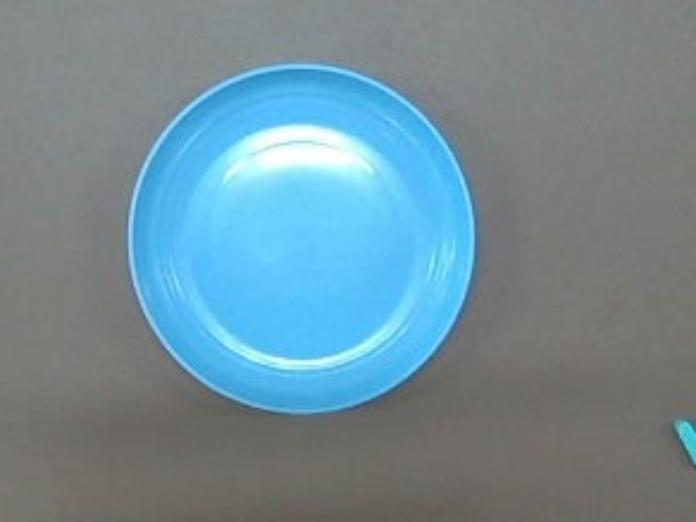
the surface at [258, 337] z distance from camera - 549 mm
the blue plate @ [299, 237] camera distance - 548 mm
the surface at [368, 287] distance to camera - 552 mm
camera range to the surface at [101, 225] - 546 mm
the surface at [692, 406] camera range - 577 mm
the surface at [487, 311] depth from viewpoint - 564 mm
